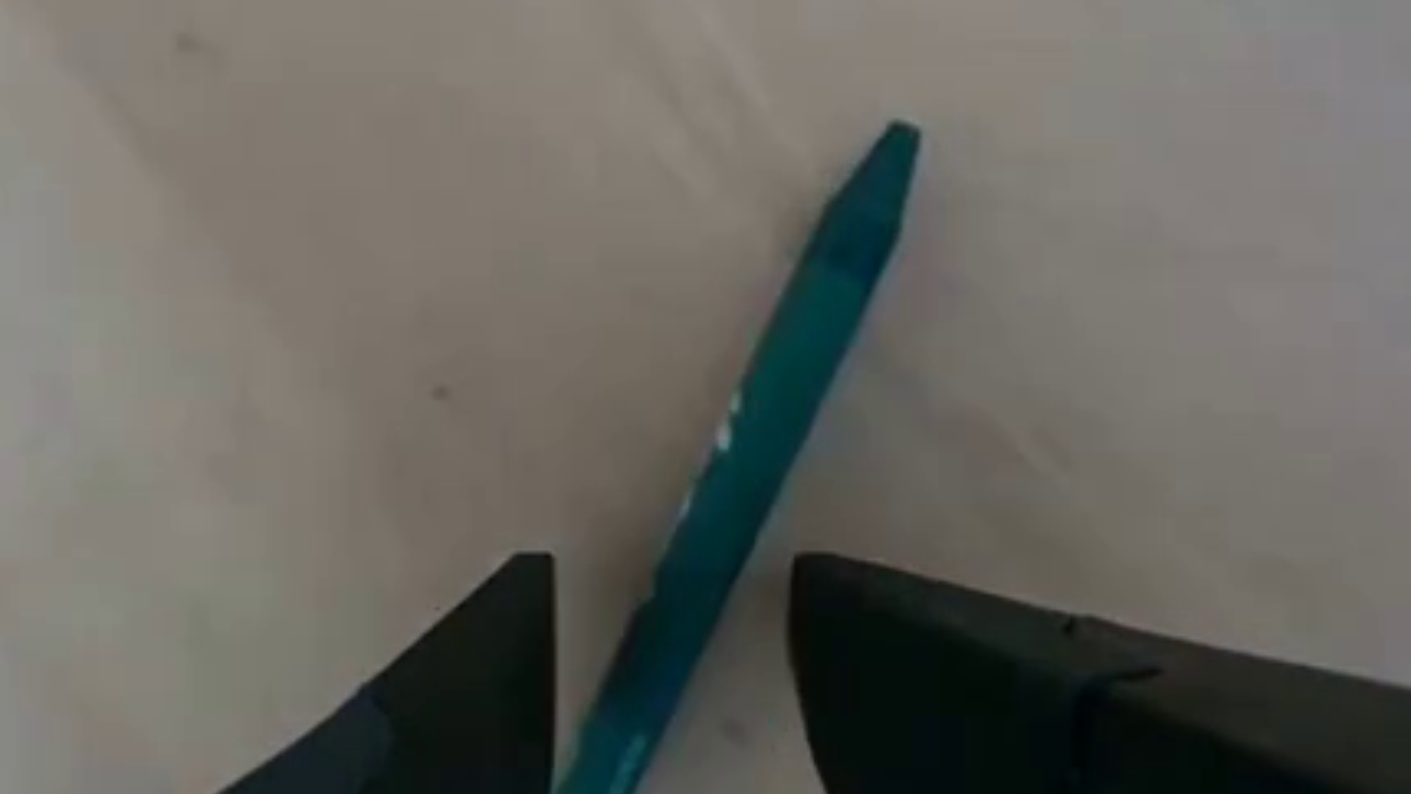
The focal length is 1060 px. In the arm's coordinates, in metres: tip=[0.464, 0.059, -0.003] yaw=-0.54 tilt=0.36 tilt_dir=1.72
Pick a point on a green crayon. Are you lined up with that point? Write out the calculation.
Green crayon: at (736, 493)
Going straight down, the gripper lands at: (707, 575)
Gap right in the image ≈ 0.004 m
Gap up in the image ≈ 0.009 m
Image right, in the arm's axes = (cos(yaw), sin(yaw)) = (cos(-0.54), sin(-0.54)) = (0.858, -0.514)
Image up, in the arm's axes = (-sin(yaw), cos(yaw)) = (0.514, 0.858)
Move = gap right * image right + gap up * image up = 0.004 * (0.858, -0.514) + 0.009 * (0.514, 0.858) = (0.008, 0.006) m
New position = tip + move = (0.464, 0.059) + (0.008, 0.006) = (0.472, 0.065) m
Distance to move = sqrt(0.008^2 + 0.006^2) = 0.010 m
Lined up (within 0.02 m)? 0.010 < 0.02, so yes
